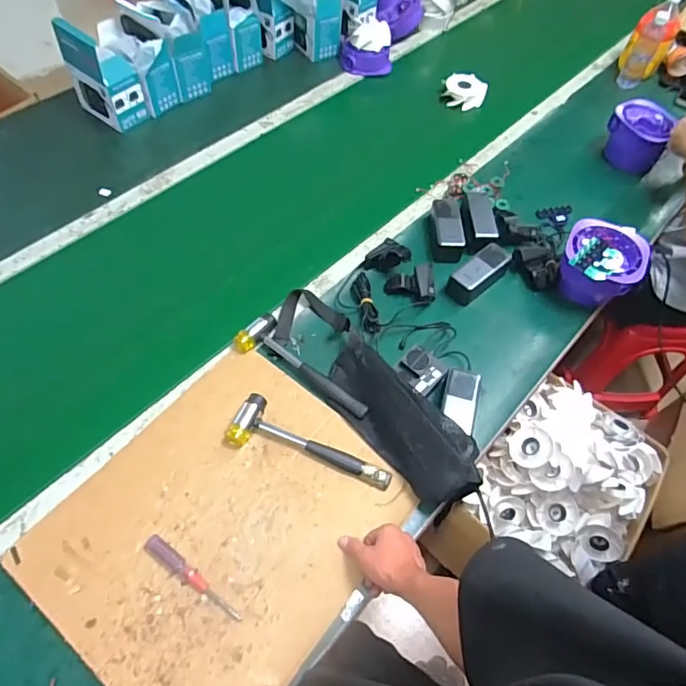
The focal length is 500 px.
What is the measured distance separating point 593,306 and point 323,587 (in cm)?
70.4

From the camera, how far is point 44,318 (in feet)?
3.37

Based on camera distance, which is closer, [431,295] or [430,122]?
[431,295]

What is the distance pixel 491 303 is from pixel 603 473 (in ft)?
1.54

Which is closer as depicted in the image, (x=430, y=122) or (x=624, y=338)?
(x=624, y=338)

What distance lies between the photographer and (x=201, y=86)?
50.49 inches

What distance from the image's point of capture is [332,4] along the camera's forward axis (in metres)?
1.33

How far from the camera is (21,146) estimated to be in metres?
1.16

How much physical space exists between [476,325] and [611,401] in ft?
3.56

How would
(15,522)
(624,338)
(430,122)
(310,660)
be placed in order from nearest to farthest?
(310,660)
(15,522)
(624,338)
(430,122)

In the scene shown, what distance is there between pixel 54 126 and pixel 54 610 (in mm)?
1071

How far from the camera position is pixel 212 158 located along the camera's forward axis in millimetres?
1169

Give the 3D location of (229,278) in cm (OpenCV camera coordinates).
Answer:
(-23.5, -13.4, 102.8)

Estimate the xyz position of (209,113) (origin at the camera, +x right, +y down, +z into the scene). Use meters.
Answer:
(-0.345, -0.592, 1.283)

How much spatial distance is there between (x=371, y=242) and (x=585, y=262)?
1.334ft

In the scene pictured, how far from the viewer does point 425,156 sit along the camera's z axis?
1.61 m

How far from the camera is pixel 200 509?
722 mm

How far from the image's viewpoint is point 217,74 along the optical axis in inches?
51.71

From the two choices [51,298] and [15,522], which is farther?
[51,298]

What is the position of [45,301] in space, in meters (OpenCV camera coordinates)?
(-0.605, -0.085, 1.013)

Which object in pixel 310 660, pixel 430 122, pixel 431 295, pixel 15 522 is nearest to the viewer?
pixel 310 660

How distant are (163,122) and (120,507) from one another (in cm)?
94.7

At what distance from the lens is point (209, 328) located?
3.255 ft
